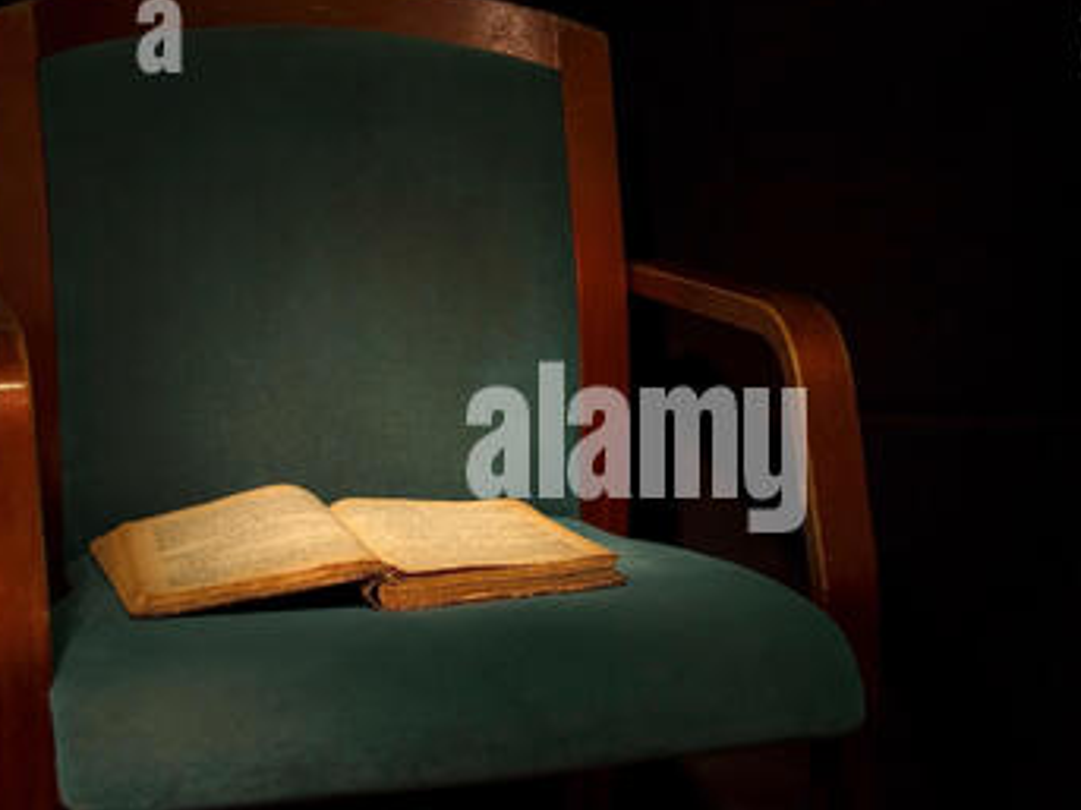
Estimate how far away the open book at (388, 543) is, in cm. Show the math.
Edges: (93, 559), (603, 546)
Actual size ≈ 37.5 cm
Size in the image = √((603 − 93)² + (559 − 546)²) = 510 px
Focal length ≈ 1340 px
Distance from the camera = focal length × actual size / size in the image = 1340 × 37.5 / 510 = 98.5 cm
